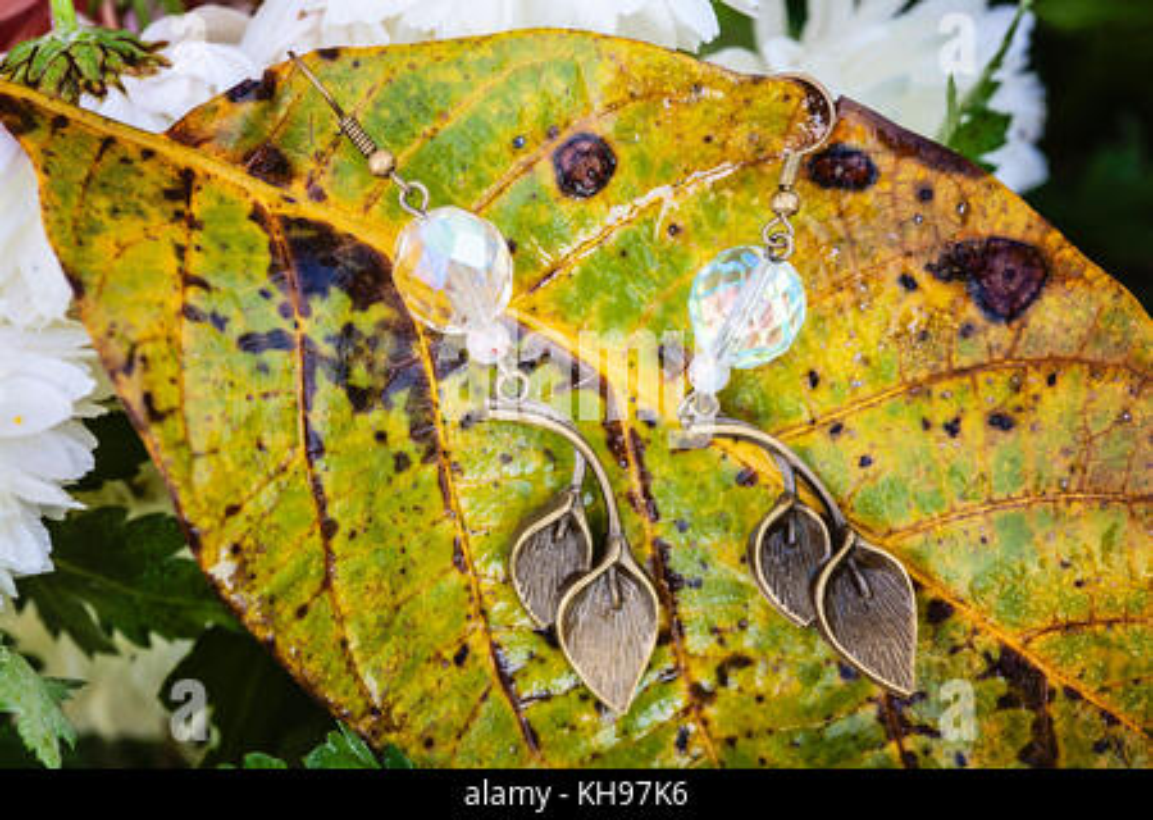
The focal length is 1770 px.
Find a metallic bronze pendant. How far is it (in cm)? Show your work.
Position in the image: (600, 593)
Edge pixels: (544, 406), (631, 703)
Span in pixels = √((631 − 544)² + (703 − 406)²) = 309 px
Actual span ≈ 2.9 cm
Distance = focal length × actual span ÷ span in pixels = 1770 × 2.9 ÷ 309 = 16.6 cm
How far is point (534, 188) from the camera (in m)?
0.164
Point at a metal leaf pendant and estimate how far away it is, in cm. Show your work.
Position in the image: (869, 613)
Edge pixels: (849, 531), (903, 695)
Span in pixels = √((903 − 849)² + (695 − 531)²) = 173 px
Actual span ≈ 1.6 cm
Distance = focal length × actual span ÷ span in pixels = 1770 × 1.6 ÷ 173 = 16.4 cm
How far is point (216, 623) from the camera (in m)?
0.205
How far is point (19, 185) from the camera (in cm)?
16.3
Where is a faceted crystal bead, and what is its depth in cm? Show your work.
Position in the image: (744, 313)
Edge pixels: (700, 390), (772, 262)
Span in pixels = √((772 − 700)² + (390 − 262)²) = 147 px
Actual span ≈ 1.4 cm
Distance = focal length × actual span ÷ span in pixels = 1770 × 1.4 ÷ 147 = 16.9 cm
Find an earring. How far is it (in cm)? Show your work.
Position in the image: (552, 539)
Edge pixels: (290, 52), (634, 693)
Span in pixels = √((634 − 290)² + (693 − 52)²) = 727 px
Actual span ≈ 6.8 cm
Distance = focal length × actual span ÷ span in pixels = 1770 × 6.8 ÷ 727 = 16.6 cm
